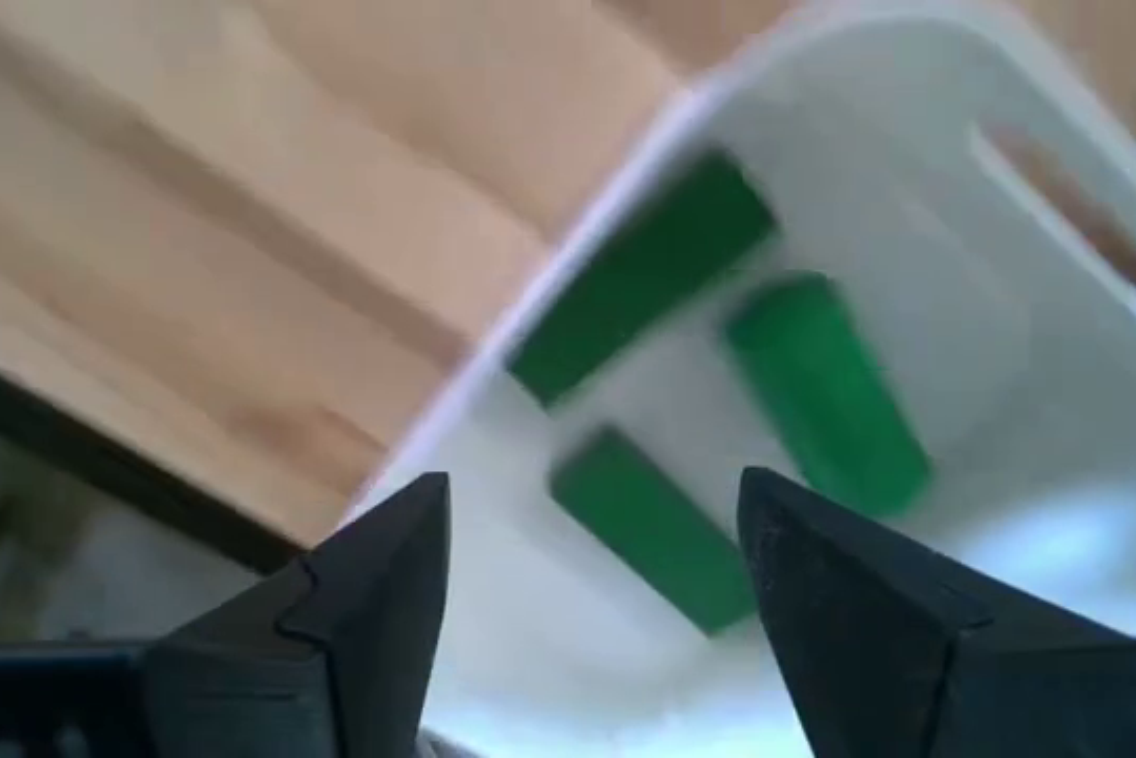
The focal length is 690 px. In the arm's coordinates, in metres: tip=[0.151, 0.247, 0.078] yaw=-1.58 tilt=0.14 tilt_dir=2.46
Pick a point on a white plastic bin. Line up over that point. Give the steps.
White plastic bin: pixel (1040, 361)
Going straight down, the gripper lands at: (602, 329)
Offset right in the image ≈ 0.115 m
Offset up in the image ≈ -0.010 m
Image right, in the arm's axes = (cos(yaw), sin(yaw)) = (cos(-1.58), sin(-1.58)) = (-0.009, -1.000)
Image up, in the arm's axes = (-sin(yaw), cos(yaw)) = (1.000, -0.009)
Move = offset right · image right + offset up · image up = 0.115 · (-0.009, -1.000) + (-0.010) · (1.000, -0.009) = (-0.011, -0.115) m
Target = tip + move = (0.151, 0.247) + (-0.011, -0.115) = (0.140, 0.132) m
Length of the move = √((-0.011)² + (-0.115)²) = 0.116 m
Lined up before the move (within 0.02 m)? 0.116 ≥ 0.02, so no
